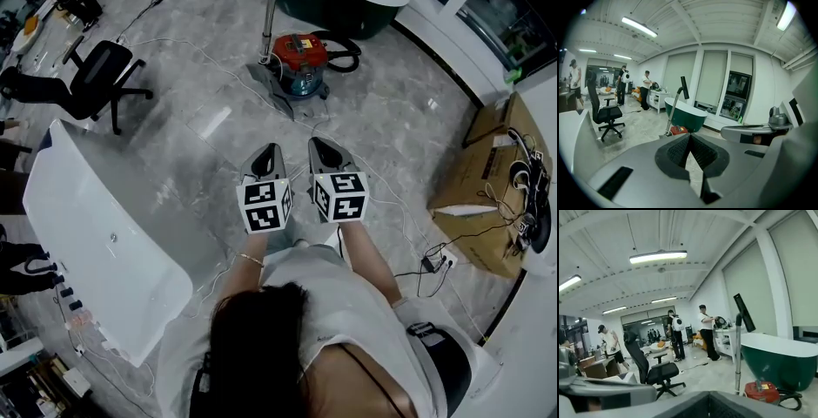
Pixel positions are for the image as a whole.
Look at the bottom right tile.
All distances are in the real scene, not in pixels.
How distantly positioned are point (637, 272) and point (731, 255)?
2491 mm

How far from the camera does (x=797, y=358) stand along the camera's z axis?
2.006 feet

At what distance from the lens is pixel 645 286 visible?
4129 millimetres

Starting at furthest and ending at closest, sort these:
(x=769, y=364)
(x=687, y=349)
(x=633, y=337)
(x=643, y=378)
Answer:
(x=687, y=349), (x=633, y=337), (x=643, y=378), (x=769, y=364)

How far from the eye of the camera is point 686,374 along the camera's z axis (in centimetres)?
199.4

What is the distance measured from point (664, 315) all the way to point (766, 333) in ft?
14.742

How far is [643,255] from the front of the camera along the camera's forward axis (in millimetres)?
1983

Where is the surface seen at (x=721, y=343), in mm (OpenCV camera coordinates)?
(700, 615, 2103)

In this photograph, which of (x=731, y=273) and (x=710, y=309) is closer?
(x=731, y=273)

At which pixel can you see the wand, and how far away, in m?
(738,360), 0.575 m

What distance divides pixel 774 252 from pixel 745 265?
2.662 feet

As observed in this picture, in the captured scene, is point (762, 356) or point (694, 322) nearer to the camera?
point (762, 356)

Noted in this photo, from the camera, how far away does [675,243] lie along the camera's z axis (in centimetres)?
224.9

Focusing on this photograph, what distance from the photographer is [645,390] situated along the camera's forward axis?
107mm

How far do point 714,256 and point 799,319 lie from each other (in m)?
2.583

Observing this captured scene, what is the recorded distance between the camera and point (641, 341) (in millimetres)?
5027

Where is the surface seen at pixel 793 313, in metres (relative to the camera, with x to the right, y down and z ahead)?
(1.656, -0.110, 1.192)

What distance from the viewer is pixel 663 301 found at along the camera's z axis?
523.4 cm
